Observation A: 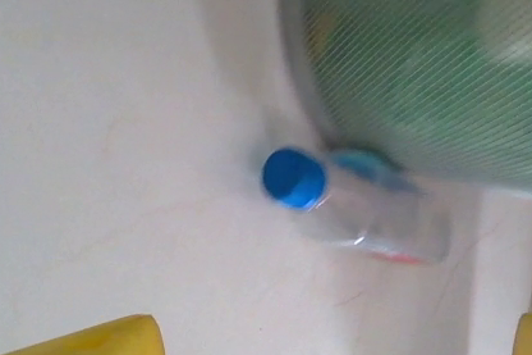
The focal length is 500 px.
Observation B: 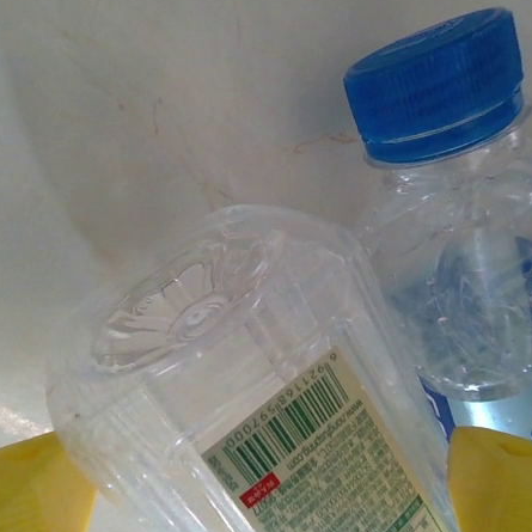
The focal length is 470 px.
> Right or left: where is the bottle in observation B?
right
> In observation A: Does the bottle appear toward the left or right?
right
